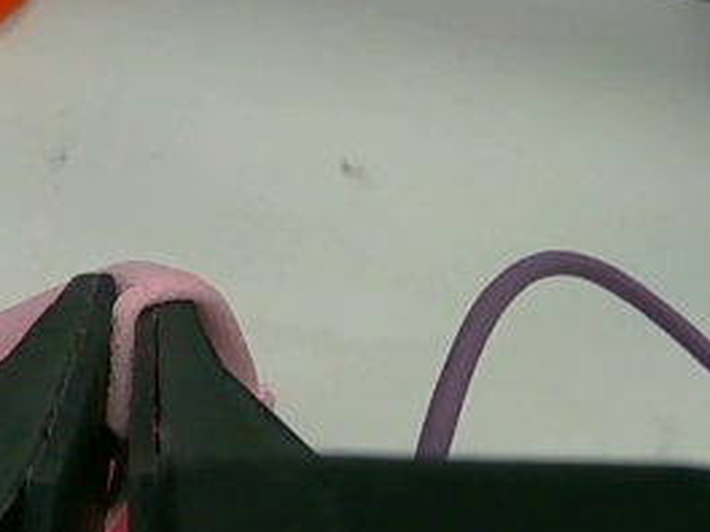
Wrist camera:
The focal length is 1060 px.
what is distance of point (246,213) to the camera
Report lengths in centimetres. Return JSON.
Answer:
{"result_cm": 64.7}
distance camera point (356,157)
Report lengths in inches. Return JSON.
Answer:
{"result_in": 27.9}
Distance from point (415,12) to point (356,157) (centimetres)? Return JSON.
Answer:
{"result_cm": 16.9}
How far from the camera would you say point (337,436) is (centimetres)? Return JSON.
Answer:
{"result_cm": 58.9}
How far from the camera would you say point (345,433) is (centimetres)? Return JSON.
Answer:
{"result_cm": 59.2}
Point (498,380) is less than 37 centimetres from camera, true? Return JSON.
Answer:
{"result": false}
